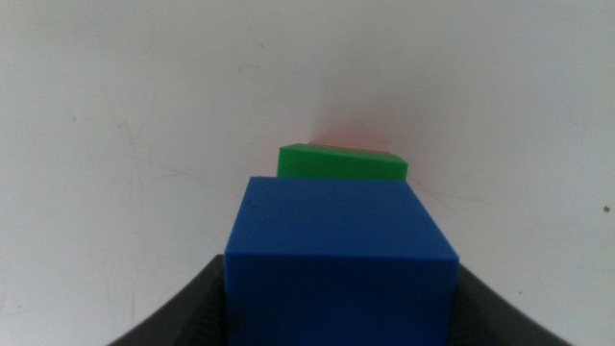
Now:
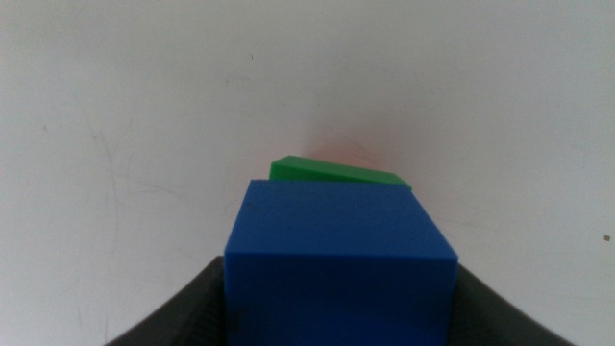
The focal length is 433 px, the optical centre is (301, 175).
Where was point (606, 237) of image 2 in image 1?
[606, 209]
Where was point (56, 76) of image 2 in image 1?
[82, 71]
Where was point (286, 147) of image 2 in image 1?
[296, 130]
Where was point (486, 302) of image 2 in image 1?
on the gripper
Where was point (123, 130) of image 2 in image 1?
[145, 119]
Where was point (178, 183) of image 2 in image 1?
[196, 167]
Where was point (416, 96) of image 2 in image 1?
[418, 79]
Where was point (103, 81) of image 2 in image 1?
[125, 74]
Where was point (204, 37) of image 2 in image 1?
[217, 30]
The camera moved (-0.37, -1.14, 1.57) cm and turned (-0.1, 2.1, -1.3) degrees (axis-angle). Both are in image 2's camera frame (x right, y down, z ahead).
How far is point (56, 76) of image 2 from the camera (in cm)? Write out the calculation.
Match in image 1: (82, 71)
Lens distortion: small
Without the rotation = (82, 71) rotated by (0.1, -2.1, 1.3) degrees = (64, 63)
Parallax in y = 63 - 76 = -13 px
Pixels from centre = 63 - 175 = -112 px
Depth = (focal length × move down - pixels from centre × move ahead) / parallax = (433 × (-1.14) - (-112) × 1.57) / (-13) = (-493.62 - (-175.84)) / (-13) = -317.78 / (-13) = 24.4 cm
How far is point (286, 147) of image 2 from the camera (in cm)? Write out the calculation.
Match in image 1: (296, 130)
Lens distortion: small
Without the rotation = (296, 130) rotated by (0.1, -2.1, 1.3) degrees = (281, 129)
Parallax in y = 129 - 147 = -18 px
Pixels from centre = 129 - 175 = -46 px
Depth = (focal length × move down - pixels from centre × move ahead) / parallax = (433 × (-1.14) - (-46) × 1.57) / (-18) = (-493.62 - (-72.22)) / (-18) = -421.4 / (-18) = 23.4 cm
